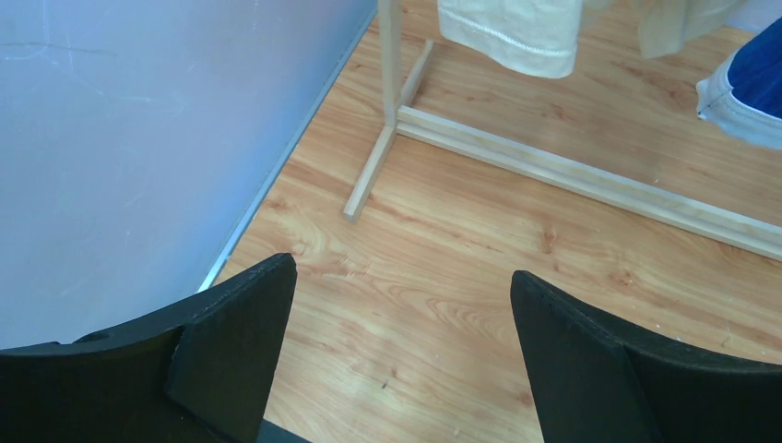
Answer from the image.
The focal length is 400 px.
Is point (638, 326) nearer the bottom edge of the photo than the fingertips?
yes
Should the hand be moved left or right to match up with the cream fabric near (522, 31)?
right
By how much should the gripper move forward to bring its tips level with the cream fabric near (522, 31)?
14.3 centimeters
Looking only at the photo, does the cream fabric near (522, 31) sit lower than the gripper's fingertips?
no
